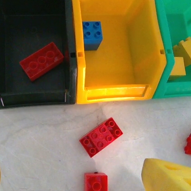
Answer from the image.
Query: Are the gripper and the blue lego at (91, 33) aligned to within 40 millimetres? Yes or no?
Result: No
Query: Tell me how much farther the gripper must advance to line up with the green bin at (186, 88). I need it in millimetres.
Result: It's 191 millimetres.
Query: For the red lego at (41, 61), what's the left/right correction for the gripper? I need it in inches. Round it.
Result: It's 2 inches to the left.
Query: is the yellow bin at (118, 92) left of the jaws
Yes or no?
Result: No
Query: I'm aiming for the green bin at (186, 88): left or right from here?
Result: right
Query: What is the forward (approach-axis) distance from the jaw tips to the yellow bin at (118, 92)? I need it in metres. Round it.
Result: 0.18 metres in the pointing direction.
